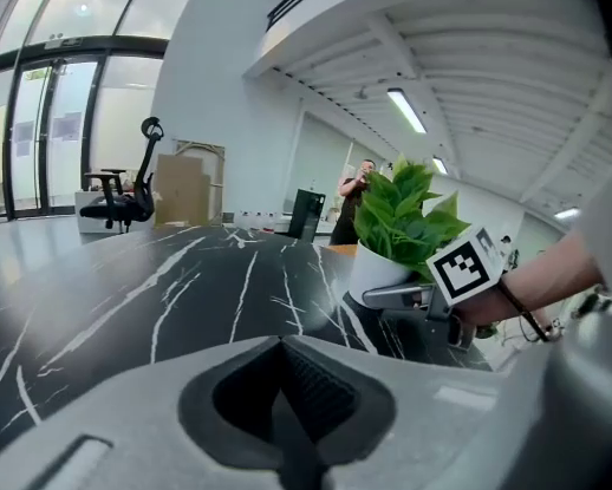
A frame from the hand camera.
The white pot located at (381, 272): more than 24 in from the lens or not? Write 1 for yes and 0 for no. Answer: 0
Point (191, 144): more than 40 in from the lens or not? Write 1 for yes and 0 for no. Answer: 1
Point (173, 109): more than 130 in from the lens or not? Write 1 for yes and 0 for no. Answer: 0
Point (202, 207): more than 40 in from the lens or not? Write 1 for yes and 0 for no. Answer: 1
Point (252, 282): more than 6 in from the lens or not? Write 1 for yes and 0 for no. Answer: 1
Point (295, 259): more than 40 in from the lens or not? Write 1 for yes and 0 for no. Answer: 0
